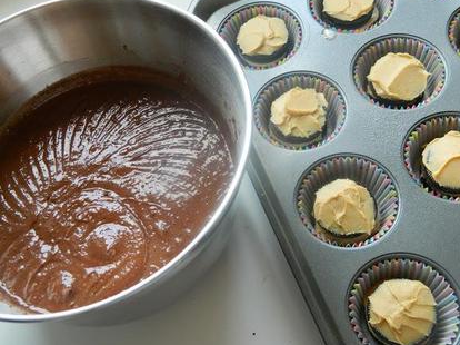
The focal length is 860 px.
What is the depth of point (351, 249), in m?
0.522
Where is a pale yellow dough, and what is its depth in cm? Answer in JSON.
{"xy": [455, 161], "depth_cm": 54.6}
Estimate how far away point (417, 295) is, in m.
0.507
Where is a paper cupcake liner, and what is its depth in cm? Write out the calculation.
Location: (442, 309)
Edge pixels: (358, 276), (456, 343)
Span in pixels = √((456 - 358)² + (343 - 276)²) = 119 px
True span ≈ 7.0 cm
Depth = focal length · true span / span in pixels = 860 · 7.0 / 119 = 50.6 cm
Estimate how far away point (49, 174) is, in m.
0.548
